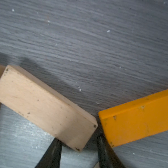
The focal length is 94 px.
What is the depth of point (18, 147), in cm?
9.7
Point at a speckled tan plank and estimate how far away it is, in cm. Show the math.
Pixel: (45, 107)
Edges: (0, 78), (90, 137)
Size in pixels = sqrt((90 - 0)**2 + (137 - 78)**2) = 108 px
Physical size ~ 8.7 cm
Distance from the camera = focal length * physical size / size in pixels = 94 * 8.7 / 108 = 7.6 cm
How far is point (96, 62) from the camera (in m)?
0.090
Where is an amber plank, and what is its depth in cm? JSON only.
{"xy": [151, 115], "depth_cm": 8.1}
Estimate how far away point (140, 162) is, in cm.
9.9
